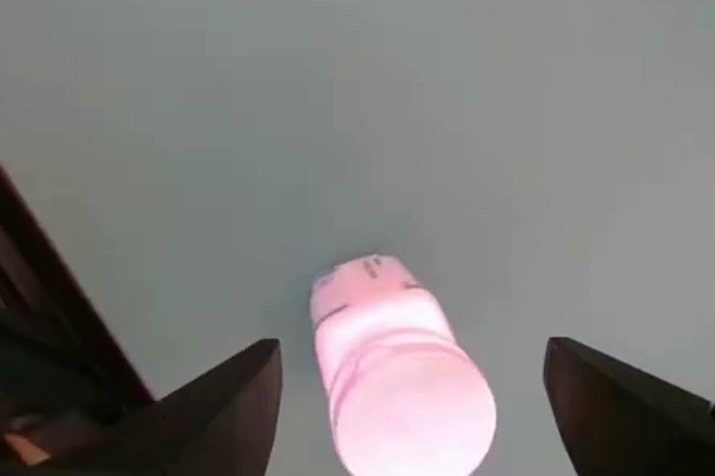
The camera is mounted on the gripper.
> Hey, is the white bottle at (411,401) within 1.7 inches of your fingertips right now?
yes
